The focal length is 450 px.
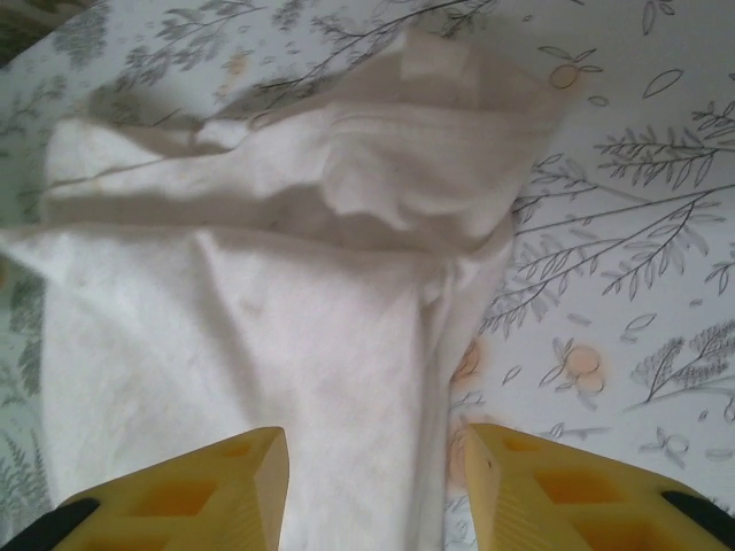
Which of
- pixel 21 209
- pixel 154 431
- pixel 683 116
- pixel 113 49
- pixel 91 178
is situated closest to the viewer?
pixel 683 116

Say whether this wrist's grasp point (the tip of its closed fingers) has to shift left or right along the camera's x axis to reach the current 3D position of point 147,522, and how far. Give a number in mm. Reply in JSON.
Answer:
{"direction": "left", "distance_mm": 30}

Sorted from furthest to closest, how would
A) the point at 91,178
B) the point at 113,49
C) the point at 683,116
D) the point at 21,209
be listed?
the point at 21,209
the point at 113,49
the point at 91,178
the point at 683,116

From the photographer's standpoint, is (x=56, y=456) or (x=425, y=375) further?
(x=56, y=456)

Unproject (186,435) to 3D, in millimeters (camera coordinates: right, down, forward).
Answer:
(-82, 72, 198)

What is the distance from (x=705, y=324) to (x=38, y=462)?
39.8cm

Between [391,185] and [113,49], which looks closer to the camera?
[391,185]

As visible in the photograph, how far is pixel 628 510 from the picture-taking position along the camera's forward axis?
5.9 centimetres

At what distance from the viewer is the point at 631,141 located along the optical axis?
0.473 ft

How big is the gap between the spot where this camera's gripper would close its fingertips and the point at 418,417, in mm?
53

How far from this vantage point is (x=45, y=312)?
9.59 inches

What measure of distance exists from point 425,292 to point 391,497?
0.226 feet

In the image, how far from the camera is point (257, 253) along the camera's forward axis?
0.17 metres

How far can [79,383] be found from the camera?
235 millimetres

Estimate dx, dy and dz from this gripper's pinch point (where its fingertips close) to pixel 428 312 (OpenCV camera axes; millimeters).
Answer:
(18, -23, 54)

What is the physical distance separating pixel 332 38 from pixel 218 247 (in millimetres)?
103

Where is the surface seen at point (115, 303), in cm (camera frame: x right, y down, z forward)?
(-11.7, 1.3, 20.4)

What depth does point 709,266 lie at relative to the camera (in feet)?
0.45

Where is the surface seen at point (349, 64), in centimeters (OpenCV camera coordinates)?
(-0.9, -9.0, 19.0)

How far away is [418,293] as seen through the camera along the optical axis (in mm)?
143

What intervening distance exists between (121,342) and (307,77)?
0.527ft

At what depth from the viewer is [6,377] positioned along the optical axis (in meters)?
0.33

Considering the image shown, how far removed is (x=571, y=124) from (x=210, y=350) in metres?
0.16

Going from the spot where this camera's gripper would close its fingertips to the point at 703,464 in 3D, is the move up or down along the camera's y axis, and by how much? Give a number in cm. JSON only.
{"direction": "down", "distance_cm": 2.3}

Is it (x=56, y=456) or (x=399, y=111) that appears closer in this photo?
(x=399, y=111)

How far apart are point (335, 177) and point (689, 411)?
0.15 meters

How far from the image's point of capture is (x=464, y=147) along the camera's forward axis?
0.16 meters
